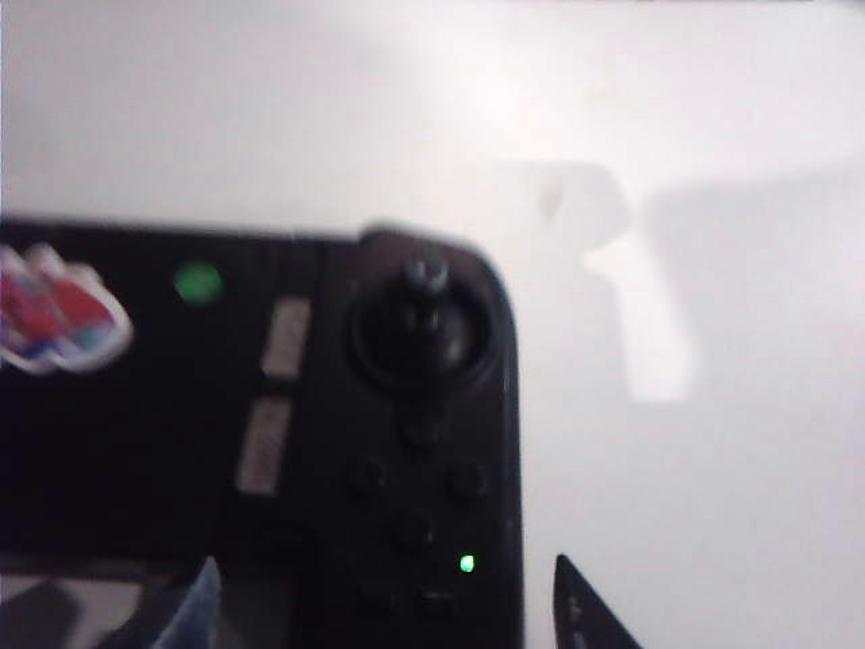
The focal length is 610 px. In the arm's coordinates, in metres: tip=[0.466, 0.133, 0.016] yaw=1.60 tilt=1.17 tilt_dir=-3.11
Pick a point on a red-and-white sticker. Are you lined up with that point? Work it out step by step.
Red-and-white sticker: at (61, 318)
Spot straight below the gripper: (386, 575)
Error right in the picture ≈ -0.076 m
Error up in the picture ≈ 0.053 m
Picture right, in the arm's axes = (cos(yaw), sin(yaw)) = (cos(1.60), sin(1.60)) = (-0.029, 1.000)
Picture up, in the arm's axes = (-sin(yaw), cos(yaw)) = (-1.000, -0.029)
Move = error right × picture right + error up × picture up = -0.076 × (-0.029, 1.000) + 0.053 × (-1.000, -0.029) = (-0.051, -0.078) m
New position = tip + move = (0.466, 0.133) + (-0.051, -0.078) = (0.415, 0.055) m
Distance to move = √((-0.051)² + (-0.078)²) = 0.093 m
Lined up (within 0.02 m)? 0.093 ≥ 0.02, so no
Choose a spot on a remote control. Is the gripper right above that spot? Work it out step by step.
Remote control: at (289, 406)
Spot straight below the gripper: (386, 575)
Error right in the picture ≈ -0.023 m
Error up in the picture ≈ 0.034 m
Picture right, in the arm's axes = (cos(yaw), sin(yaw)) = (cos(1.60), sin(1.60)) = (-0.029, 1.000)
Picture up, in the arm's axes = (-sin(yaw), cos(yaw)) = (-1.000, -0.029)
Move = error right × picture right + error up × picture up = -0.023 × (-0.029, 1.000) + 0.034 × (-1.000, -0.029) = (-0.033, -0.024) m
New position = tip + move = (0.466, 0.133) + (-0.033, -0.024) = (0.433, 0.109) m
Distance to move = √((-0.033)² + (-0.024)²) = 0.041 m
Lined up (within 0.02 m)? 0.041 ≥ 0.02, so no
